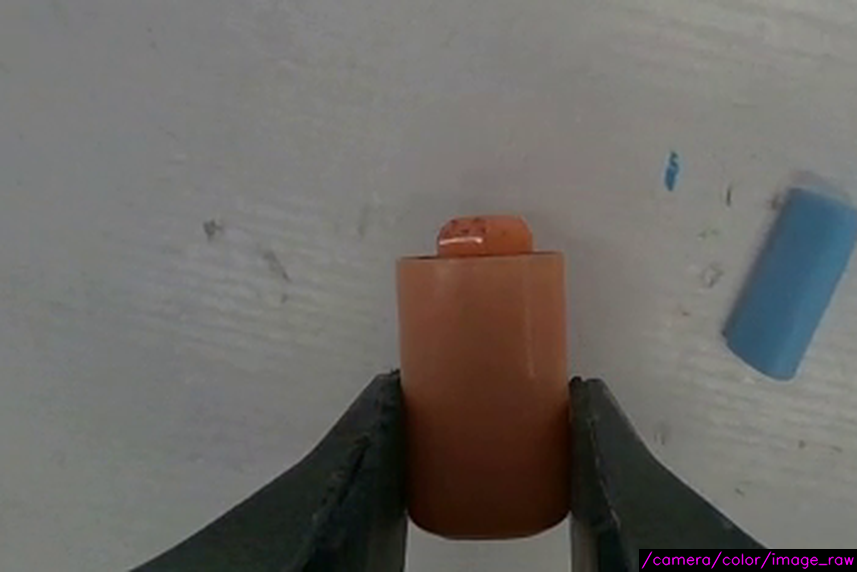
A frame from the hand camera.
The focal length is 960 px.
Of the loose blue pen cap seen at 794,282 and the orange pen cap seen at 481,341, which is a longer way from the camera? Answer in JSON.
{"result": "loose blue pen cap"}

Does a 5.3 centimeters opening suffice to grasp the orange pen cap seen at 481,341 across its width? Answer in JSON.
{"result": true}

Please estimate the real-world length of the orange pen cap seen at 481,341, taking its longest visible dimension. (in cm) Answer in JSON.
{"result_cm": 4}

